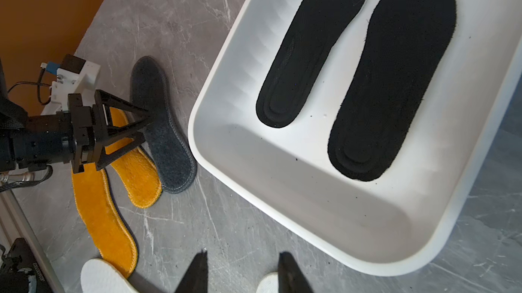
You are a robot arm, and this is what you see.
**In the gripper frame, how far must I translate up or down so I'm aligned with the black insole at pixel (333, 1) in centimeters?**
In the eye-in-hand camera, the up/down gap between the gripper's aim and the black insole at pixel (333, 1) is 7.5 cm up.

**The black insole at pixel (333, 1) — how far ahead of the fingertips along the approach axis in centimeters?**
Depth-wise, along the approach, the black insole at pixel (333, 1) lies in front of the fingers by 29.1 cm.

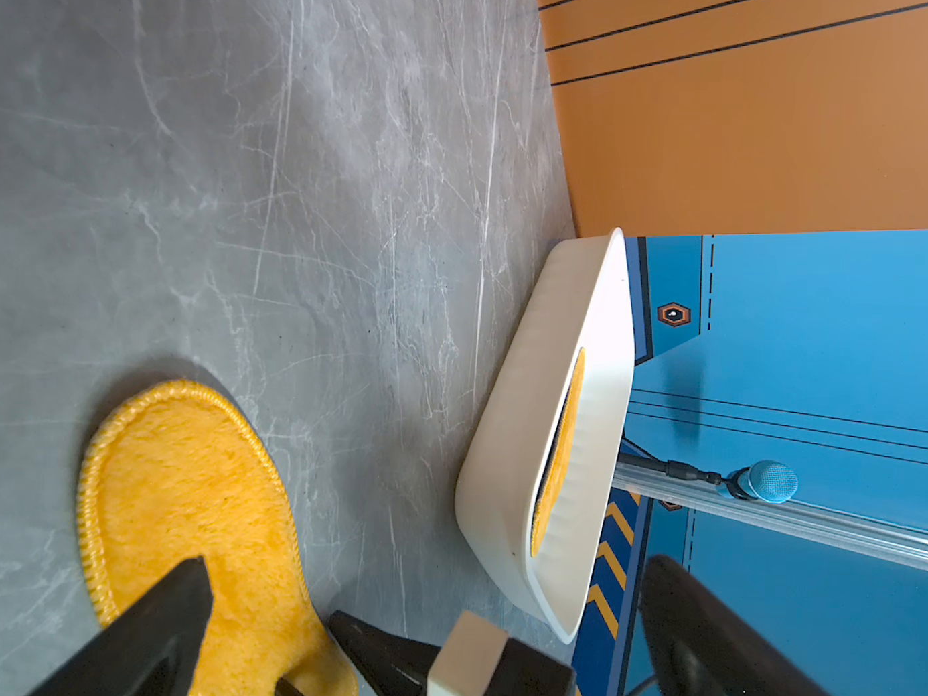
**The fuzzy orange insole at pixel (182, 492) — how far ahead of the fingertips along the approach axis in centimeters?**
Depth-wise, along the approach, the fuzzy orange insole at pixel (182, 492) lies in front of the fingers by 6.7 cm.

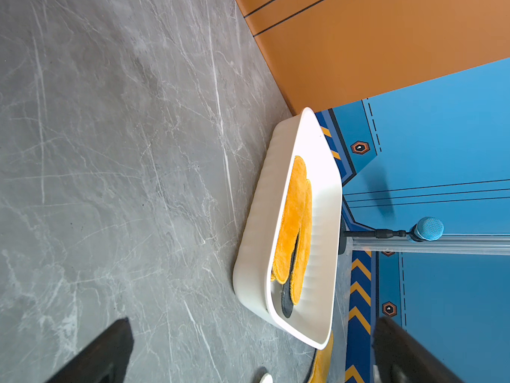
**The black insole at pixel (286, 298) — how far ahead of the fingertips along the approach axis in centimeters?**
Depth-wise, along the approach, the black insole at pixel (286, 298) lies in front of the fingers by 23.9 cm.

